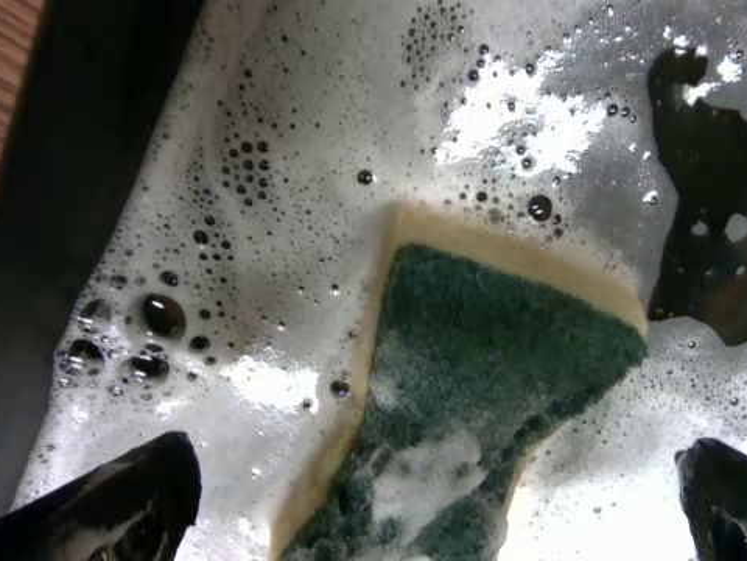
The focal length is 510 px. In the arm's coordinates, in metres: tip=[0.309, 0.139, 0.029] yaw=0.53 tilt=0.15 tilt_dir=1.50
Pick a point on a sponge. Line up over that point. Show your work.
Sponge: pixel (503, 335)
Spot straight below the gripper: (432, 436)
Gap right in the image ≈ 0.014 m
Gap up in the image ≈ 0.023 m
Image right, in the arm's axes = (cos(yaw), sin(yaw)) = (cos(0.53), sin(0.53)) = (0.863, 0.506)
Image up, in the arm's axes = (-sin(yaw), cos(yaw)) = (-0.506, 0.863)
Move = gap right · image right + gap up · image up = 0.014 · (0.863, 0.506) + 0.023 · (-0.506, 0.863) = (0.000, 0.027) m
Goal = tip + move = (0.309, 0.139) + (0.000, 0.027) = (0.309, 0.166) m
Distance to move = √(0.000² + 0.027²) = 0.027 m
Lined up to begin with (within 0.02 m)? 0.027 ≥ 0.02, so no
